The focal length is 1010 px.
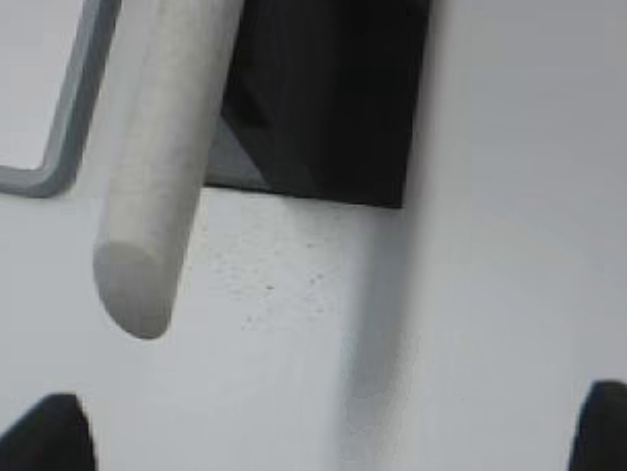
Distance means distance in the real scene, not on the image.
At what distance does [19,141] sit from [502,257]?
0.631 ft

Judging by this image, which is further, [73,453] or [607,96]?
[607,96]

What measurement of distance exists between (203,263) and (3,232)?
0.081 m

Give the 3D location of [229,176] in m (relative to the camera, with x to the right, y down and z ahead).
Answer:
(-0.032, -0.022, 0.385)

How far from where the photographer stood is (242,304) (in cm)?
37.8

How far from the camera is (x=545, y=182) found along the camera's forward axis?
1.218ft

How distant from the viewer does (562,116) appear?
0.376 m

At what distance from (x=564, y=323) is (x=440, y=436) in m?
0.060

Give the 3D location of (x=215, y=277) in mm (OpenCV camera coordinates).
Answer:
(-37, 16, 382)

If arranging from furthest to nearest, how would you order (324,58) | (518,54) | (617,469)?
(518,54) > (324,58) > (617,469)

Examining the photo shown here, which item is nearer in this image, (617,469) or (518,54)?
(617,469)

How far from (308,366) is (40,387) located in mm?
102

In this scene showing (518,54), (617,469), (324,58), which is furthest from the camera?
(518,54)

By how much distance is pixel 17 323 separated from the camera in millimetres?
390

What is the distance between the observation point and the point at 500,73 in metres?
0.384

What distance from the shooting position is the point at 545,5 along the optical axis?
1.275ft

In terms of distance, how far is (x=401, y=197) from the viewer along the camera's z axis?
0.376 meters

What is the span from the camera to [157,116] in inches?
9.35

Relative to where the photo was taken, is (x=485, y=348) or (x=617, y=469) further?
(x=485, y=348)

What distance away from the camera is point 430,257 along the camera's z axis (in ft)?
1.217

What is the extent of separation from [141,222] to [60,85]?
194mm

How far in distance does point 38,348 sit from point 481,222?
17.3 cm

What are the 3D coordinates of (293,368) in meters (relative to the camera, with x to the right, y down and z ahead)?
(-0.007, 0.049, 0.369)
